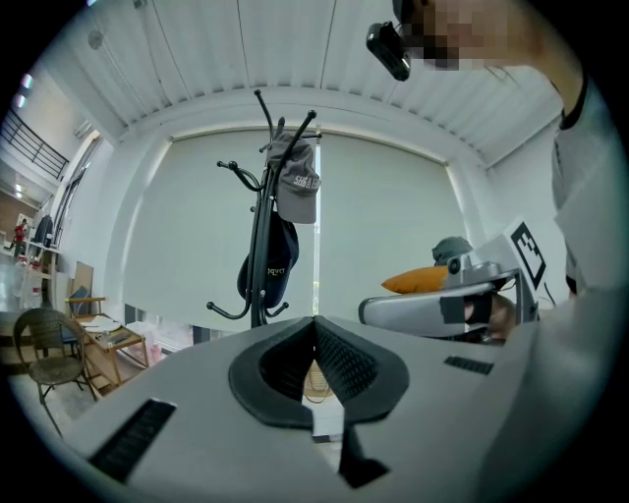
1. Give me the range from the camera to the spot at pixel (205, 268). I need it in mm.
885 millimetres.
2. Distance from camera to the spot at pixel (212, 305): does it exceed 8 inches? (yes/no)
Yes.
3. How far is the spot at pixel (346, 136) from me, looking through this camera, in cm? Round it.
130 centimetres.
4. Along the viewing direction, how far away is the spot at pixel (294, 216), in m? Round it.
0.39 metres.
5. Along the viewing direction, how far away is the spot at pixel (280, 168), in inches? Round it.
15 inches.
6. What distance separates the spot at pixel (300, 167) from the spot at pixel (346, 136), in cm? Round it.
141 centimetres.
